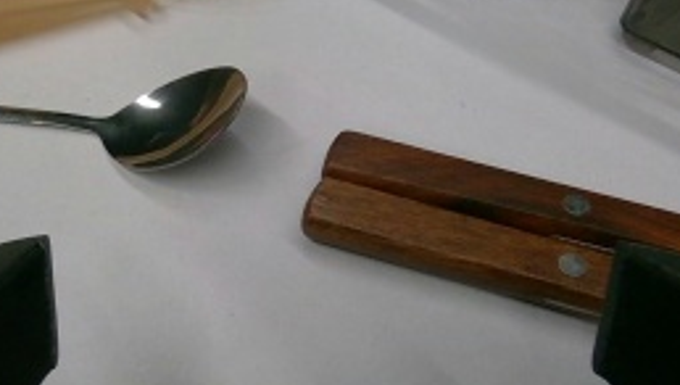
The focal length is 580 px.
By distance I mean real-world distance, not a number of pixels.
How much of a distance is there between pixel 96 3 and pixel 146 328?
0.130 m

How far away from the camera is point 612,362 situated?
87mm

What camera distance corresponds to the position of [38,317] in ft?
0.240

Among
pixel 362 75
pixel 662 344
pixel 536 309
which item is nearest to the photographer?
pixel 662 344

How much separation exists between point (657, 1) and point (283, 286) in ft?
0.453

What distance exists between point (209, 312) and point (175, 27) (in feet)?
0.375

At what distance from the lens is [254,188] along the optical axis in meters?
0.155

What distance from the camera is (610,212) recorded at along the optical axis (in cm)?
14.1

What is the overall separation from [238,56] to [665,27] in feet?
0.423

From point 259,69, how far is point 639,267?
133mm

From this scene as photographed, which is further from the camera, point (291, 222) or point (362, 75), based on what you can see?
point (362, 75)

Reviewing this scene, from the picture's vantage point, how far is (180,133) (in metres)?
0.149

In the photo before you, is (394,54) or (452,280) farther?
(394,54)

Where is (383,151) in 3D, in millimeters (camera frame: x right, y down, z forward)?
(10, -10, 150)

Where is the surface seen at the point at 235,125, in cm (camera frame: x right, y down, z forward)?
(-3.2, -2.0, 17.0)

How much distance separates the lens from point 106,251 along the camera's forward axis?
5.58 inches

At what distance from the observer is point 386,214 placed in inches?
5.48

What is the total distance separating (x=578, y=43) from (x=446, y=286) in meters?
0.101

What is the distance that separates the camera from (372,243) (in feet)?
0.451

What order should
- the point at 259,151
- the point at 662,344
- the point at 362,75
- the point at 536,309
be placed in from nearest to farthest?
the point at 662,344 < the point at 536,309 < the point at 259,151 < the point at 362,75

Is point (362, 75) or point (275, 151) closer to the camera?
point (275, 151)

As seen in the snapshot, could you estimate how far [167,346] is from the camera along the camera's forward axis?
0.415ft

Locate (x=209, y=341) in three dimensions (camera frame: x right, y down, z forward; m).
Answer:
(-0.030, 0.034, 0.128)
